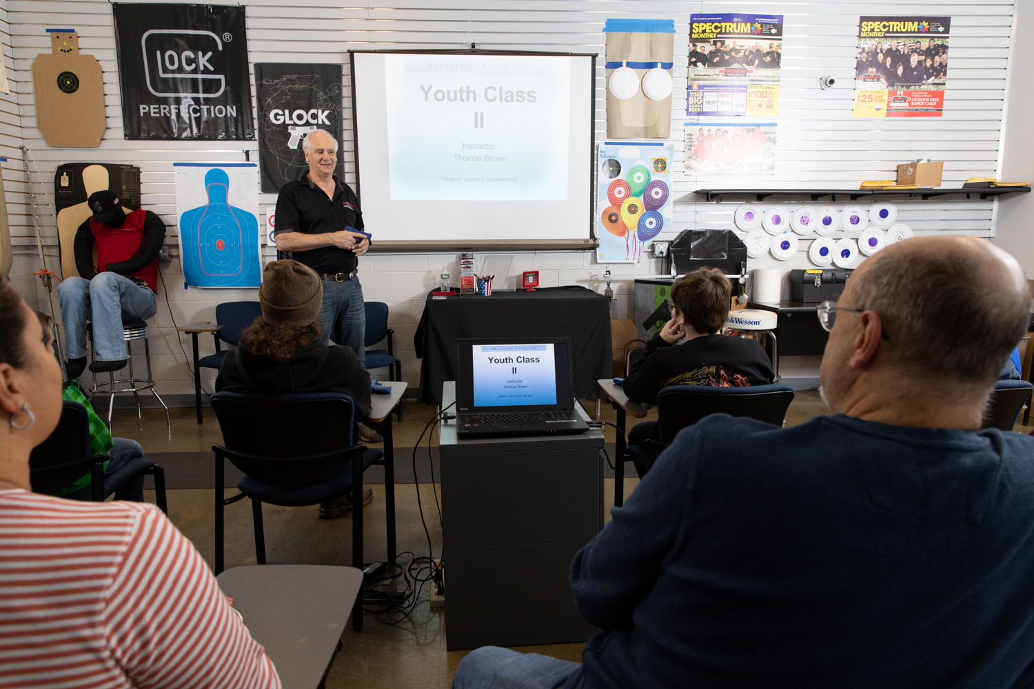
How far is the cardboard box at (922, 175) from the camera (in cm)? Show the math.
Edges: (896, 173), (941, 174)
Real size ≈ 37.3 cm
Size in pixels = √((941 - 896)² + (174 - 173)²) = 45 px
Focal length ≈ 560 px
Distance = focal length · real size / size in pixels = 560 · 37.3 / 45 = 464.2 cm
